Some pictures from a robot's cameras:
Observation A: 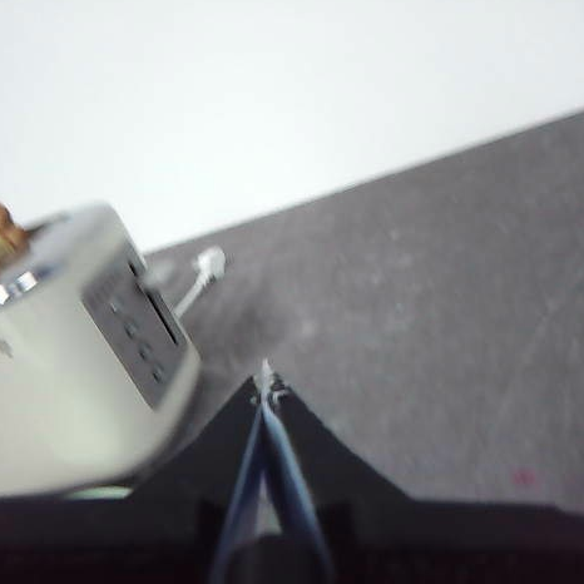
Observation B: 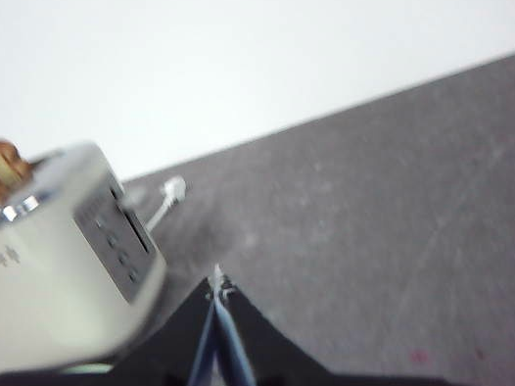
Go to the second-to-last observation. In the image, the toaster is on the left.
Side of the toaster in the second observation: left.
